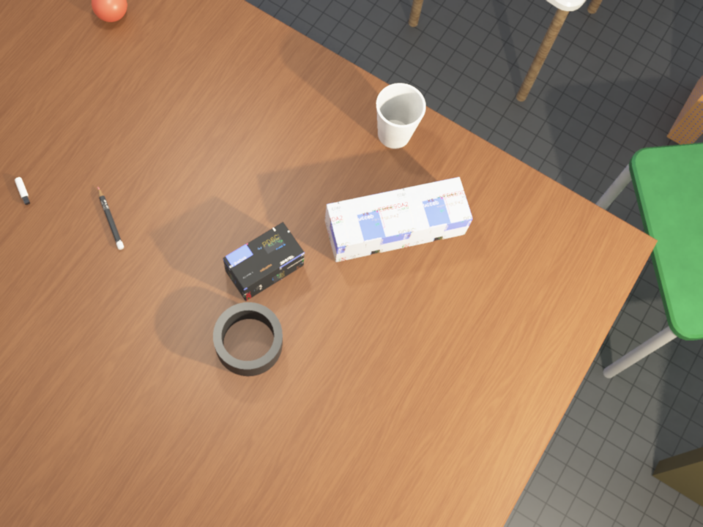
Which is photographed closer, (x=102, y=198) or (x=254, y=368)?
(x=254, y=368)

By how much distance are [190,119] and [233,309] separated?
1.139 ft

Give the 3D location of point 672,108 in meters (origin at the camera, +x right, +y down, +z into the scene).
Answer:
(0.915, -0.441, 2.591)

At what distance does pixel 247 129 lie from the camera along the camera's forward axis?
1.478 m

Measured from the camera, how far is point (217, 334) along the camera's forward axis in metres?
1.313

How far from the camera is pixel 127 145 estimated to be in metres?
1.454

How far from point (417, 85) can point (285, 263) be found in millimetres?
1347

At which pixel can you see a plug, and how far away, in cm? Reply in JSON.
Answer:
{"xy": [22, 190], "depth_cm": 140.5}

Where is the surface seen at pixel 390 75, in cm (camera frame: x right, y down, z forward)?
(11.0, -53.1, 256.4)

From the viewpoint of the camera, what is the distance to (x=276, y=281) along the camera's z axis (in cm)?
139.1

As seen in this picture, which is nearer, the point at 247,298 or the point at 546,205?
the point at 247,298

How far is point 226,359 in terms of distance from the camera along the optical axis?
1.303 meters

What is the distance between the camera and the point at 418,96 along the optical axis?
1.419m

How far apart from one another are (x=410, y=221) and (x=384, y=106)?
0.677 feet

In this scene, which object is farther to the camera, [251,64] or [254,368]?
[251,64]

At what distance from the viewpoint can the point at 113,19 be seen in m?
1.500

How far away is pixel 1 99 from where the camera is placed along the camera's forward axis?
1.465 metres

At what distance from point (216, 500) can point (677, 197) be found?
1237mm
